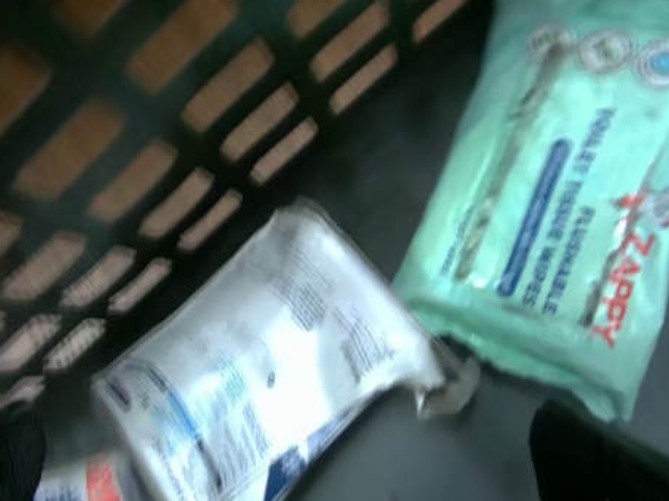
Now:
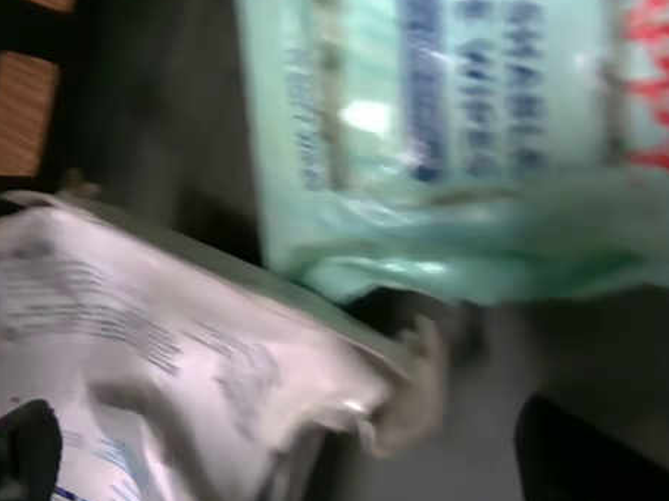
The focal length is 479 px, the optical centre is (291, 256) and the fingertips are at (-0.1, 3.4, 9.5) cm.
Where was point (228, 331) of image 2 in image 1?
[368, 319]
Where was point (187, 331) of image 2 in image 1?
[341, 310]
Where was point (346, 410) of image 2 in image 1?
[420, 383]
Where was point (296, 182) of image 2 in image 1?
[436, 267]
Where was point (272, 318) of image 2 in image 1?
[402, 321]
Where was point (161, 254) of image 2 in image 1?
[356, 268]
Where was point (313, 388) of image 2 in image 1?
[409, 365]
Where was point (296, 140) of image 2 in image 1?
[448, 249]
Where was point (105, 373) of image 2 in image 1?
[257, 315]
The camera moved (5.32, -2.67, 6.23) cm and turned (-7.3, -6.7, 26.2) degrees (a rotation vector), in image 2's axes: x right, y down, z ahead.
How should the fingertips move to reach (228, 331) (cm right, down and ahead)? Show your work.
In image 1: (368, 319)
Lens distortion: small
With the camera's turn undone = (368, 319) rotated by (7.3, 6.7, -26.2) degrees = (431, 206)
Disparity in x = 431 - 228 = 203 px
Pixels from centre = 431 - 291 = 140 px
Depth = (focal length · move right - pixels from centre · move ahead) / disparity = (479 · 5.32 - 140 · 6.23) / 203 = (2548.28 - 872.2) / 203 = 1676.08 / 203 = 8.3 cm
Right of the camera = (x - centre x) · depth / focal length = (228 - 291) · 8.3 / 479 = -1.1 cm
Down from the camera = (y - centre y) · depth / focal length = (331 - 256) · 8.3 / 479 = 1.3 cm
Offset = (right, down, depth) - fingertips = (-1.1, 1.3, 8.3) - (-0.1, 3.4, 9.5) = (-1.0, -2.1, -1.2) cm
Between the fingers? no
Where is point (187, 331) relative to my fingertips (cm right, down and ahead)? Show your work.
In image 1: (341, 310)
Lens distortion: small
With the camera's turn undone = (341, 310) rotated by (7.3, 6.7, -26.2) degrees = (402, 210)
Disparity in x = 402 - 187 = 215 px
Pixels from centre = 402 - 291 = 111 px
Depth = (focal length · move right - pixels from centre · move ahead) / disparity = (479 · 5.32 - 111 · 6.23) / 215 = (2548.28 - 691.53) / 215 = 1856.75 / 215 = 8.6 cm
Right of the camera = (x - centre x) · depth / focal length = (187 - 291) · 8.6 / 479 = -1.9 cm
Down from the camera = (y - centre y) · depth / focal length = (331 - 256) · 8.6 / 479 = 1.3 cm
Offset = (right, down, depth) - fingertips = (-1.9, 1.3, 8.6) - (-0.1, 3.4, 9.5) = (-1.8, -2.1, -0.9) cm
Between the fingers? no
